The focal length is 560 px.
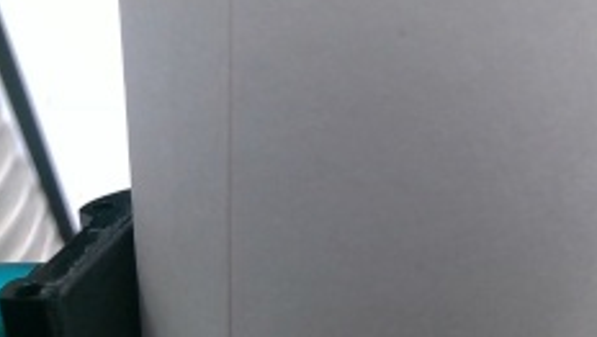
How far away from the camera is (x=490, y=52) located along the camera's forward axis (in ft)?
0.180

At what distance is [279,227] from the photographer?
0.060 metres

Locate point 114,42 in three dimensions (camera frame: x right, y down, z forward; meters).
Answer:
(-0.119, -0.081, 0.374)

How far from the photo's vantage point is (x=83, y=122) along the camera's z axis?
308 mm

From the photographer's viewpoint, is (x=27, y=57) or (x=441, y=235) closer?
(x=441, y=235)

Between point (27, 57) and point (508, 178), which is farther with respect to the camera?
point (27, 57)

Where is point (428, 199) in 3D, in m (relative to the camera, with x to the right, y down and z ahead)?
(0.014, 0.003, 0.058)

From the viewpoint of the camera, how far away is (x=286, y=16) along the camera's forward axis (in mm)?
56

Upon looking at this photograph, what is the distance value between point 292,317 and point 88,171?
23.8 cm

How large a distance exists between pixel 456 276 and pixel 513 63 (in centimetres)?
2.3

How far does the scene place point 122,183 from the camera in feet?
0.889

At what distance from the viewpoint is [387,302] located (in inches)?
2.37

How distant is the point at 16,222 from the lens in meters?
0.172

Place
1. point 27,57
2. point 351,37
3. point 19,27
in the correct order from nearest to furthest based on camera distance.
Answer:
1. point 351,37
2. point 27,57
3. point 19,27

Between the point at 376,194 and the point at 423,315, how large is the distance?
0.049 feet

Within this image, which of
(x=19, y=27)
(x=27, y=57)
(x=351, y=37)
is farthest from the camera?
(x=19, y=27)

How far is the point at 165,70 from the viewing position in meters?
0.063

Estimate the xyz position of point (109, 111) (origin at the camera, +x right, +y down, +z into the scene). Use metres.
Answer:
(-0.104, -0.031, 0.316)

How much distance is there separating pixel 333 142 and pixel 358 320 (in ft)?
0.066

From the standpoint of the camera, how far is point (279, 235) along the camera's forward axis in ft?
0.198

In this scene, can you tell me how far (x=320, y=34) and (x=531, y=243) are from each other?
32 millimetres
